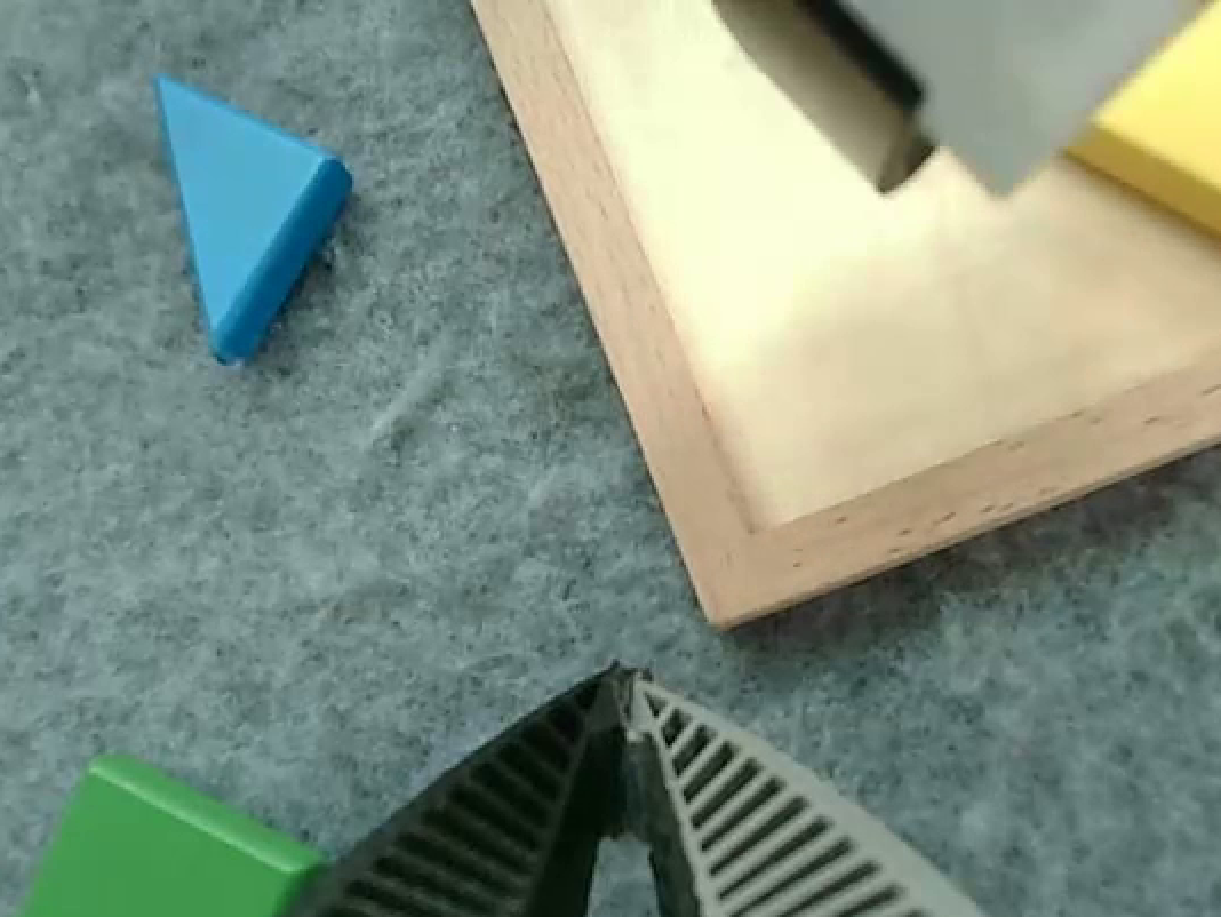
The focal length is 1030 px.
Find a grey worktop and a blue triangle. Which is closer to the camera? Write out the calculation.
Grey worktop: pixel (1096, 758), depth ≈ 12.9 cm
Blue triangle: pixel (245, 193), depth ≈ 15.0 cm
Depths: 12.9 < 15.0
Closer: grey worktop
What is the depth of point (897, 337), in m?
0.14
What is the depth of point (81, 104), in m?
0.17
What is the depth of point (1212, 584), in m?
0.13
